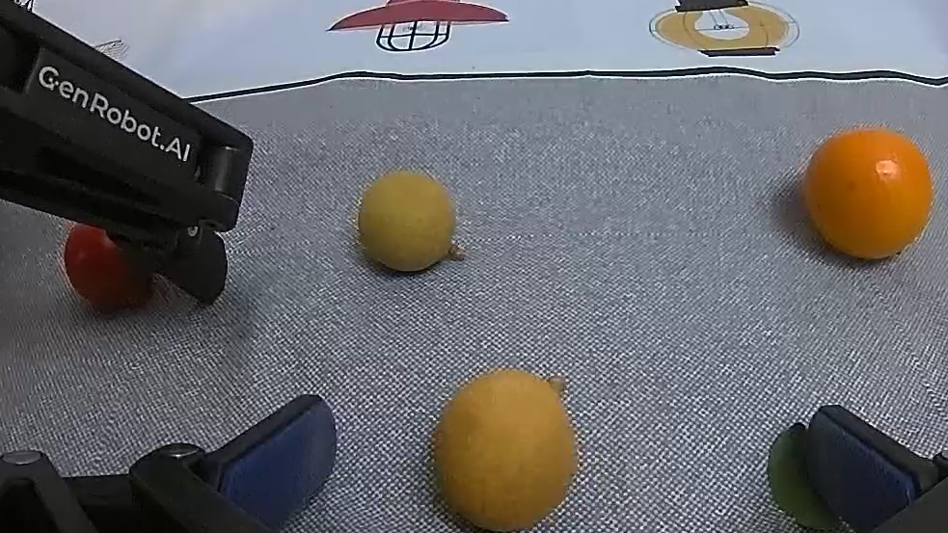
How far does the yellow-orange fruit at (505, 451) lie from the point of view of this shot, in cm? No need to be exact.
around 12 cm
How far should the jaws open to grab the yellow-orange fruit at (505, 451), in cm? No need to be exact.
around 3 cm
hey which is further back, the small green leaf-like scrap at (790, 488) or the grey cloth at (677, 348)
the grey cloth
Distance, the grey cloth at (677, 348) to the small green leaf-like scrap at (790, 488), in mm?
around 45 mm
